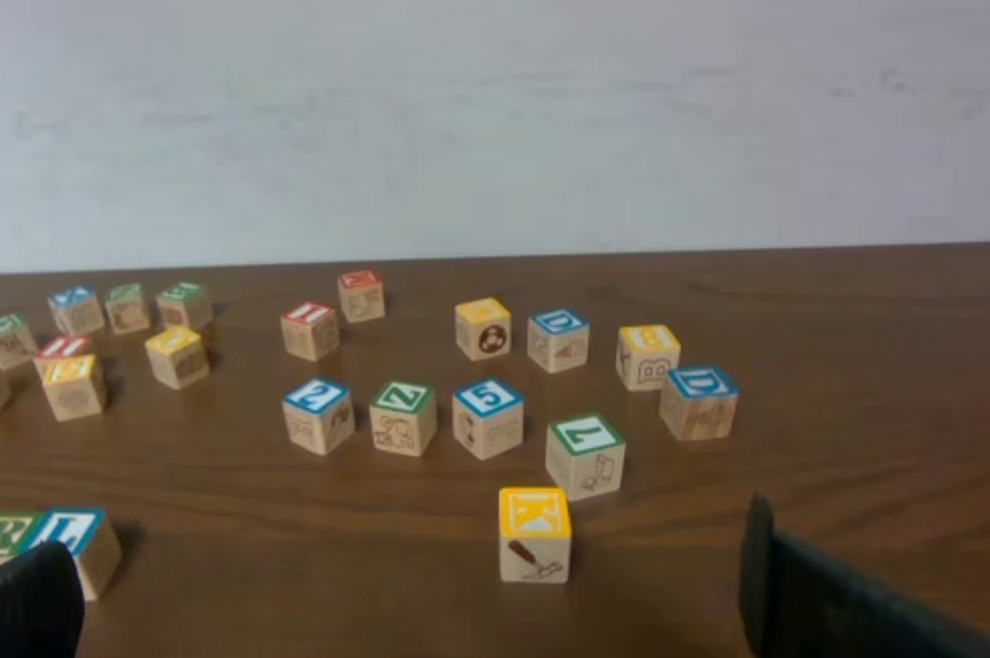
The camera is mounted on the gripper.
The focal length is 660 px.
the yellow block at (534,505) left or right of hand: right
fingertip approach distance the yellow block at (534,505): 16.7 cm
